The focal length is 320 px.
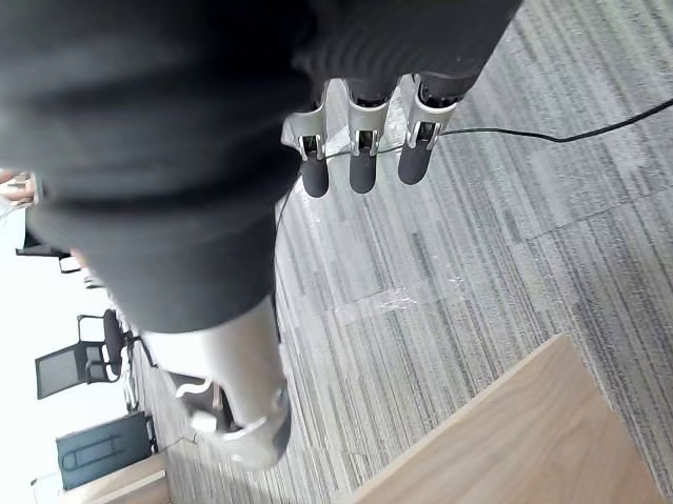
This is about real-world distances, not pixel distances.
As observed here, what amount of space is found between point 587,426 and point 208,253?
58.6 cm

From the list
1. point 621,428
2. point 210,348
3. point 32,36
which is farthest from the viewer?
point 621,428

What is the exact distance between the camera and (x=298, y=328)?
3.989 ft

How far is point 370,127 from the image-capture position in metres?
0.145

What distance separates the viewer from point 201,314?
5.7 cm

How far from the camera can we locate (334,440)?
109.3cm

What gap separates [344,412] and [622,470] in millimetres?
748

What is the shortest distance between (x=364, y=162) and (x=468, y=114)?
0.648m

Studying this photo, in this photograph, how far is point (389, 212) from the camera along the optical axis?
87.6 centimetres

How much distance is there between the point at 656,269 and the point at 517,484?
0.420 metres

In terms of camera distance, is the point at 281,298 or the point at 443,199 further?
the point at 281,298

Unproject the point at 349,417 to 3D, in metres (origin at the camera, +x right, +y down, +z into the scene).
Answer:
(0.040, 0.540, 1.031)

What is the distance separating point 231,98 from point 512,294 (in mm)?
726

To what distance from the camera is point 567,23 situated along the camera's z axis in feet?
1.903

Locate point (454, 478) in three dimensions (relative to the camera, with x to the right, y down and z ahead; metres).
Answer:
(0.103, 0.198, 0.277)

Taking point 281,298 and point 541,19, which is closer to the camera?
point 541,19

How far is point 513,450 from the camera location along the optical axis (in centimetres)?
33.7

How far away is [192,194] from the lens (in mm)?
46

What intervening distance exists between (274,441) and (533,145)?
71.4 cm

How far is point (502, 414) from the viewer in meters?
0.357

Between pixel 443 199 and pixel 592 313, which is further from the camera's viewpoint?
pixel 443 199

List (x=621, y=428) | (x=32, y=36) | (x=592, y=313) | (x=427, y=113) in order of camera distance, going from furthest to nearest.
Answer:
(x=592, y=313)
(x=621, y=428)
(x=427, y=113)
(x=32, y=36)

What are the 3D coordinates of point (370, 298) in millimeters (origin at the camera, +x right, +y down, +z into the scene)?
(97, 136, 940)
